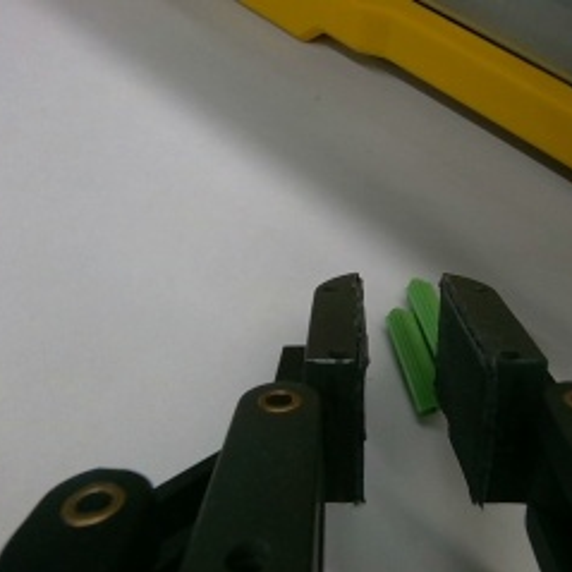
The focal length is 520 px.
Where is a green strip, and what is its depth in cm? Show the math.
Location: (403, 329)
Opposite edges: (399, 310), (433, 412)
Size in the image = sqrt((433 - 399)**2 + (412 - 310)**2) = 108 px
Physical size ~ 2.2 cm
Distance = focal length * physical size / size in the image = 520 * 2.2 / 108 = 10.6 cm
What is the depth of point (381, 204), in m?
0.144
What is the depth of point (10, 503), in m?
0.093
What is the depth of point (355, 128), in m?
0.161
